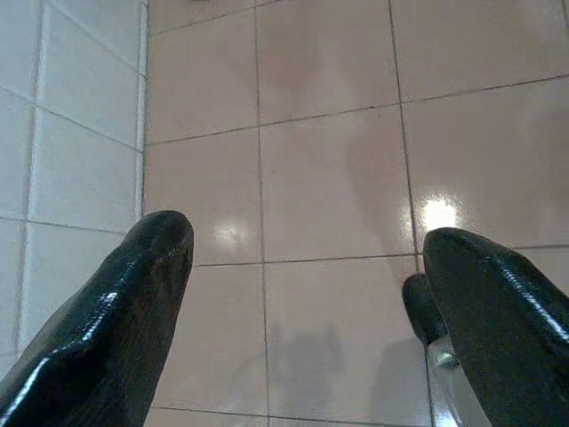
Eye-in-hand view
From the spot at pixel (449, 122), how far is the spot at pixel (412, 159) (mm)?
=> 95 millimeters
The spot at pixel (412, 55) is how far from the camera (mm)?
=> 711 millimeters
For this image, determine the depth of the spot at pixel (325, 326). Answer in mm.
=> 675 millimeters
How far from the camera would you say the spot at pixel (412, 159) is (mm)?
=> 678 millimeters
Depth comparison between the spot at pixel (264, 64) and the spot at pixel (449, 122): which is farther?
=> the spot at pixel (264, 64)
What's the depth to the spot at pixel (362, 178) (mm)?
=> 702 millimeters
Tell me how far into the scene the spot at pixel (188, 124) sits, measured from the camera. Answer in mm.
=> 853 millimeters
